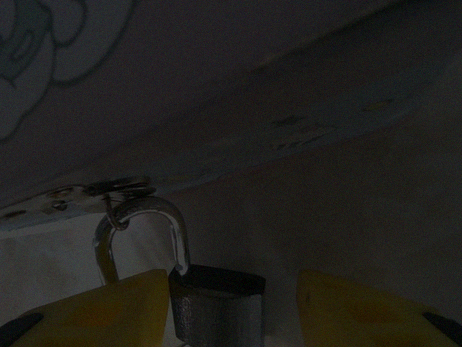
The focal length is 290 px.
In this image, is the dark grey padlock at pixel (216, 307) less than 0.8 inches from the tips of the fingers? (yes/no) Yes.
